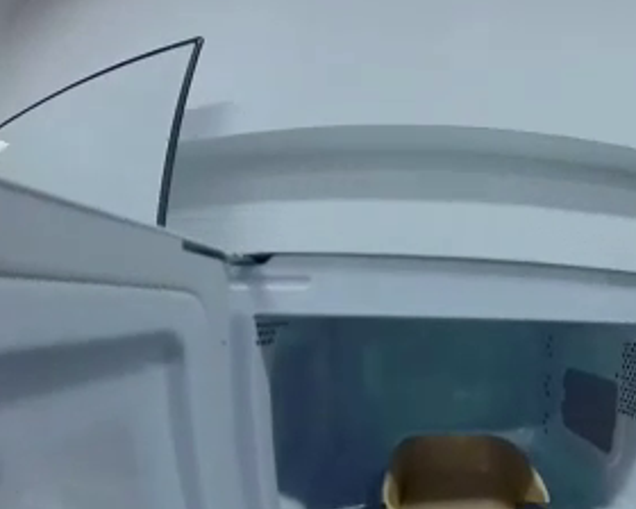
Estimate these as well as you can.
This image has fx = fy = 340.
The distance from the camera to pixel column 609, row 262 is 78.7 centimeters.
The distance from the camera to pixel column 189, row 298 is 15.6 centimeters.
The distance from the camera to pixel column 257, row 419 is 19.7 centimeters.
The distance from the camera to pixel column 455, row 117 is 88.7 centimeters.
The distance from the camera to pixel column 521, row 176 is 92.8 centimeters.
